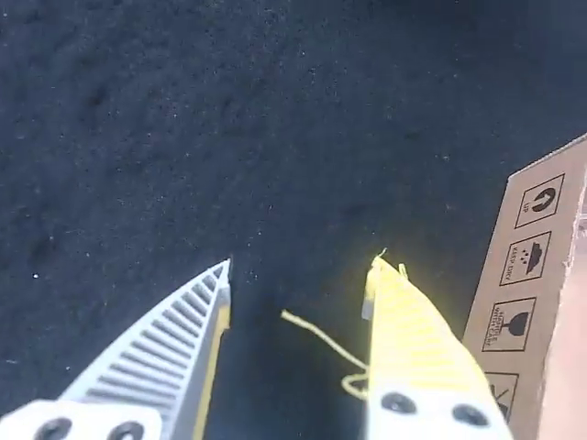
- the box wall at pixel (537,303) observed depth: 160 mm
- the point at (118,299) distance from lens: 161 mm
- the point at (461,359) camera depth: 90 mm
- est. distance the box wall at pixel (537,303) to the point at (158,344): 142 mm
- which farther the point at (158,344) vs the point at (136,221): the point at (136,221)
